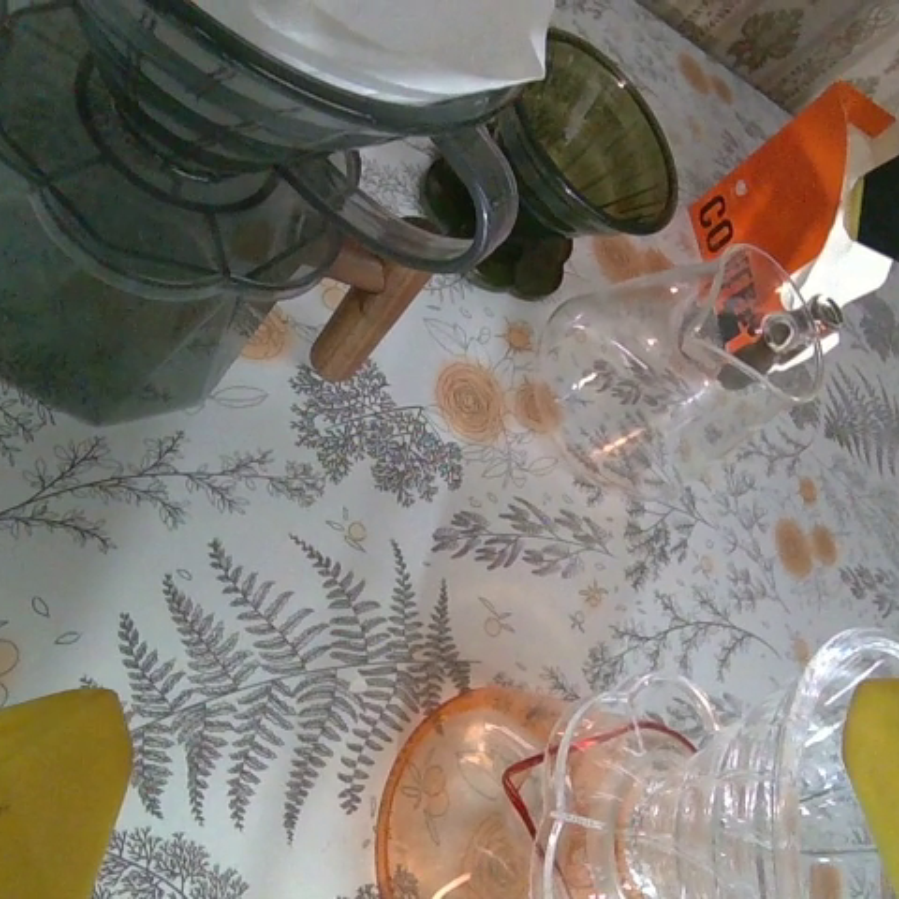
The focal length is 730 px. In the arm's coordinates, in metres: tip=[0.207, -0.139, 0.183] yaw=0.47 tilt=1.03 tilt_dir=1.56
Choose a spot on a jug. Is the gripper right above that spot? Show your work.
Jug: at (220, 107)
Where the gripper would land: (143, 749)
Offset right in the image ≈ -0.041 m, after correcting for the viewing angle (in raw pixels, the point is right of the landing spot)
Offset up in the image ≈ 0.100 m
Image right, in the arm's axes = (cos(yaw), sin(yaw)) = (cos(0.47), sin(0.47)) = (0.892, 0.453)
Image up, in the arm's axes = (-sin(yaw), cos(yaw)) = (-0.453, 0.892)
Move = offset right × image right + offset up × image up = -0.041 × (0.892, 0.453) + 0.100 × (-0.453, 0.892) = (-0.082, 0.071) m
New position = tip + move = (0.207, -0.139) + (-0.082, 0.071) = (0.125, -0.068) m
Length of the move = √((-0.082)² + 0.071²) = 0.108 m
Lined up (within 0.02 m)? 0.108 ≥ 0.02, so no
